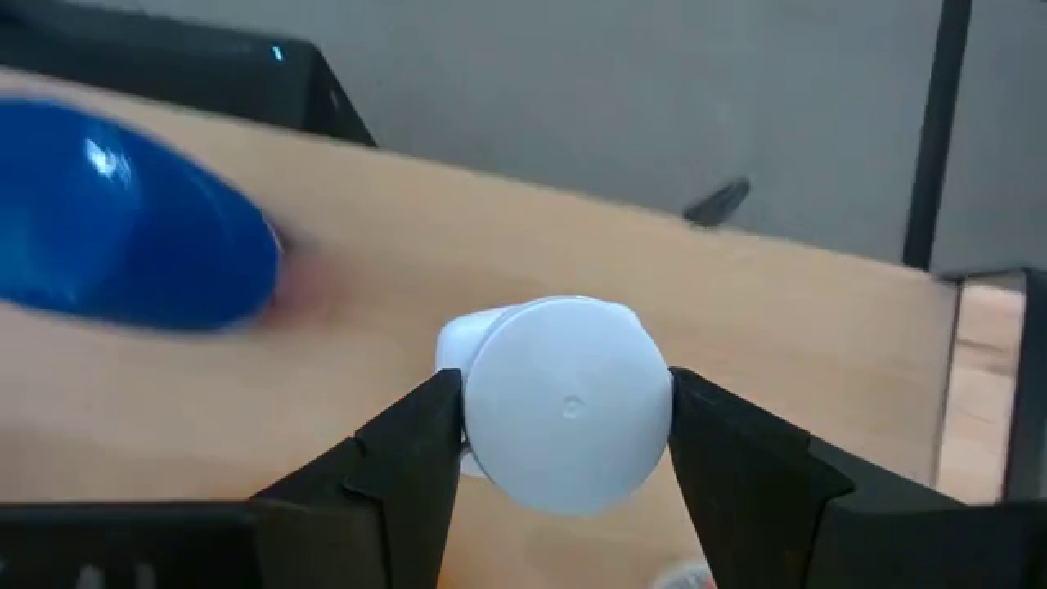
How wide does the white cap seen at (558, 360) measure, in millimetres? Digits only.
39

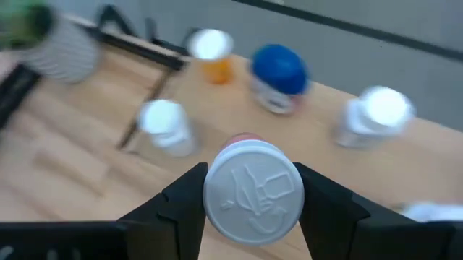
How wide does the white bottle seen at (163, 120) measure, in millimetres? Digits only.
42

